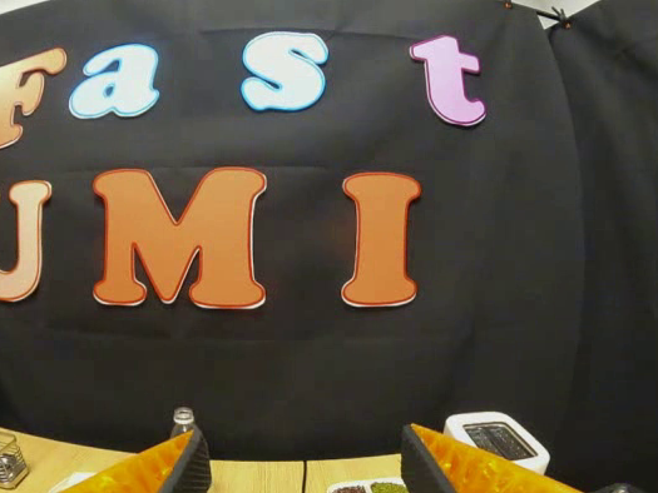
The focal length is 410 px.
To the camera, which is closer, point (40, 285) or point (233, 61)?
point (40, 285)

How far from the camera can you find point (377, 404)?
0.759 metres

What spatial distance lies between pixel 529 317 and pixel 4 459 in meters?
1.140

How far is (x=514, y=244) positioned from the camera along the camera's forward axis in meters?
0.837

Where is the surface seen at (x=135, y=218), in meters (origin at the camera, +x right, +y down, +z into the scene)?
(-0.363, -0.063, 0.694)

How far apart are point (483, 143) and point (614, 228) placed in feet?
1.360

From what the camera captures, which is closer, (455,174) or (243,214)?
(243,214)

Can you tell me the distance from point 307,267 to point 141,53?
25.85 inches

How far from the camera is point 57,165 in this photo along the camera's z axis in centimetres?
67.1

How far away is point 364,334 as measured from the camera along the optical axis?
30.00 inches

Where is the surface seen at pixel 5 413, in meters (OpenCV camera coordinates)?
(-0.740, 0.437, 0.618)

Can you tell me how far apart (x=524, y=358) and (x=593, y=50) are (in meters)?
0.988

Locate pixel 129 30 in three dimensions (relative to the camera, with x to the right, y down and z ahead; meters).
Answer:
(-0.458, -0.593, 0.734)

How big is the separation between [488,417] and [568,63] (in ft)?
3.619

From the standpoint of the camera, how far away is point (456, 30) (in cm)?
88.1

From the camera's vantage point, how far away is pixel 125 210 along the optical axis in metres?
0.690

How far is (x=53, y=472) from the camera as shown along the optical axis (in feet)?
1.634

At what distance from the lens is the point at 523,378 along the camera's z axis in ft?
2.663

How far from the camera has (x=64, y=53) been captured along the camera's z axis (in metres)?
0.701

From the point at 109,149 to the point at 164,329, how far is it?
0.424 meters
